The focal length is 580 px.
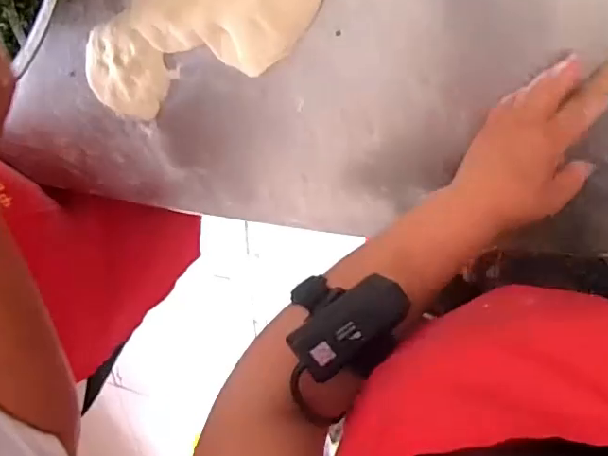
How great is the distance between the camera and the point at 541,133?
39.7 centimetres

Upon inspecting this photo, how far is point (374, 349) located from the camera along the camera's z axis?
32.4cm

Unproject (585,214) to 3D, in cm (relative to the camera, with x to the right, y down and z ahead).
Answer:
(26.2, -0.7, 50.2)

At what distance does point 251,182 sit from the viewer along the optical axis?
57.2 cm

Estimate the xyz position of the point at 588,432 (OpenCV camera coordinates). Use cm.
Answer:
(9.7, 8.0, 18.7)

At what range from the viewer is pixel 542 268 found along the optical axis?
17.77 inches

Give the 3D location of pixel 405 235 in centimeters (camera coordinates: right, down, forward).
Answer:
(6.7, 0.5, 38.3)

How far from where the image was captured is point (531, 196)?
15.03 inches

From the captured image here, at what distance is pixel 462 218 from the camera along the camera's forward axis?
377mm

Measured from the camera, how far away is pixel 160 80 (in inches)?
21.52

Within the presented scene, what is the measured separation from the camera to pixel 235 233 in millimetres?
1634

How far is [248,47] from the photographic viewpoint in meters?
0.506
